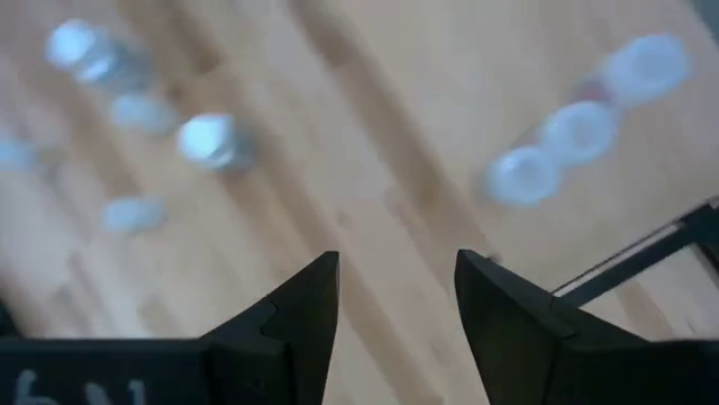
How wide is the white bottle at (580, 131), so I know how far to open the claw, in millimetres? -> Approx. 81 millimeters
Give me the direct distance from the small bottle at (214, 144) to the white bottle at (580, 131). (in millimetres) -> Approx. 373 millimeters
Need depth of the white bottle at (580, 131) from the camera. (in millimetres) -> Approx. 383 millimeters
